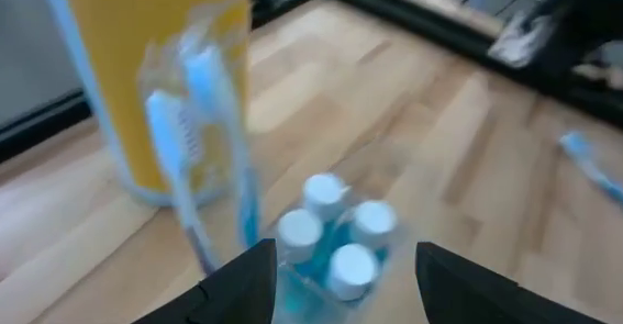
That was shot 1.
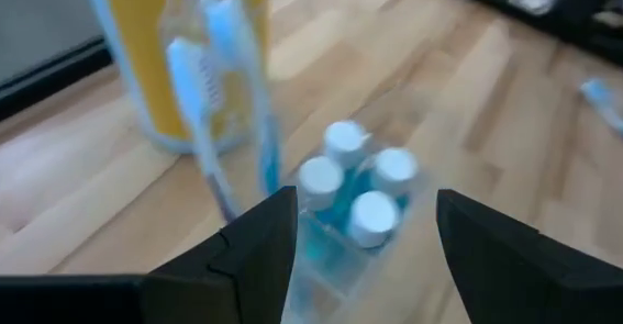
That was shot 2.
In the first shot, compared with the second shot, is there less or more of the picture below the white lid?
Less
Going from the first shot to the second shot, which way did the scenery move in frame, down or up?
Up
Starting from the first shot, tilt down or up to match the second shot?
Down
